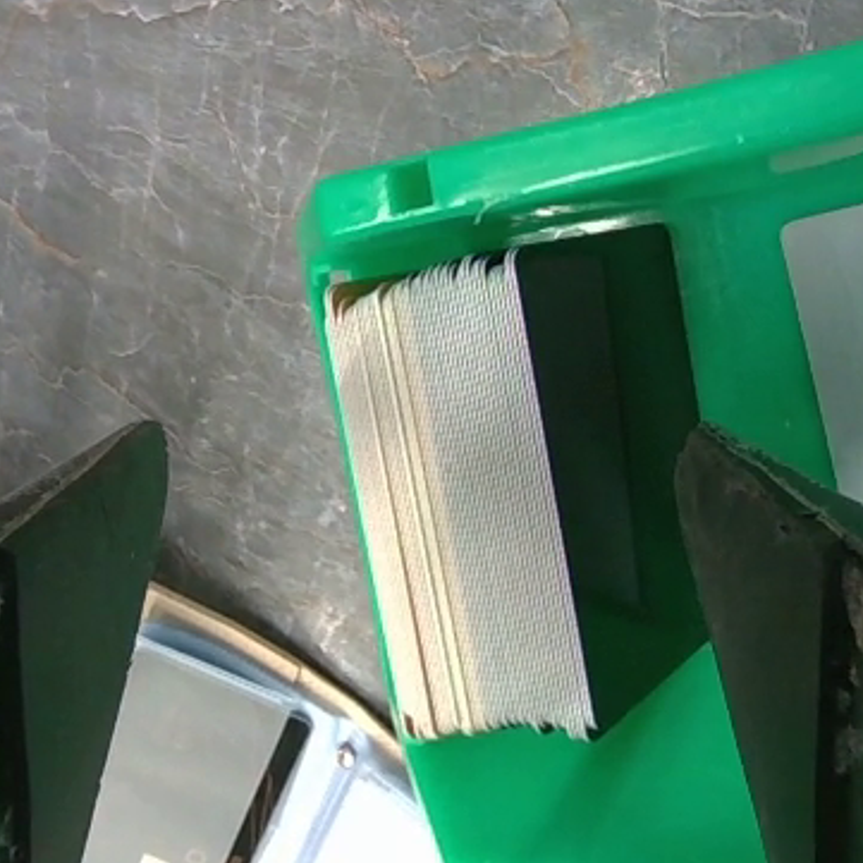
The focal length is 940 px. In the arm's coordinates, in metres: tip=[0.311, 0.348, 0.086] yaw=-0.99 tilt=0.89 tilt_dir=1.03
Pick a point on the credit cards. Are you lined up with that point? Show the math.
Credit cards: pixel (472, 498)
Where the gripper would land if it went straight down: (464, 421)
Gap right in the image ≈ 0.001 m
Gap up in the image ≈ -0.014 m
Image right, in the arm's axes = (cos(yaw), sin(yaw)) = (cos(-0.99), sin(-0.99)) = (0.549, -0.836)
Image up, in the arm's axes = (-sin(yaw), cos(yaw)) = (0.836, 0.549)
Move = gap right × image right + gap up × image up = 0.001 × (0.549, -0.836) + (-0.014) × (0.836, 0.549) = (-0.011, -0.009) m
Goal = tip + move = (0.311, 0.348) + (-0.011, -0.009) = (0.300, 0.339) m
Distance to move = √((-0.011)² + (-0.009)²) = 0.014 m
Lined up (within 0.02 m)? 0.014 < 0.02, so yes
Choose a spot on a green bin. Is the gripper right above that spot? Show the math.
Green bin: pixel (675, 161)
Where the gripper would land if it went straight down: (464, 421)
Gap right in the image ≈ 0.041 m
Gap up in the image ≈ 0.042 m
Image right, in the arm's axes = (cos(yaw), sin(yaw)) = (cos(-0.99), sin(-0.99)) = (0.549, -0.836)
Image up, in the arm's axes = (-sin(yaw), cos(yaw)) = (0.836, 0.549)
Move = gap right × image right + gap up × image up = 0.041 × (0.549, -0.836) + 0.042 × (0.836, 0.549) = (0.058, -0.011) m
Goal = tip + move = (0.311, 0.348) + (0.058, -0.011) = (0.369, 0.337) m
Distance to move = √(0.058² + (-0.011)²) = 0.059 m
Lined up (within 0.02 m)? 0.059 ≥ 0.02, so no
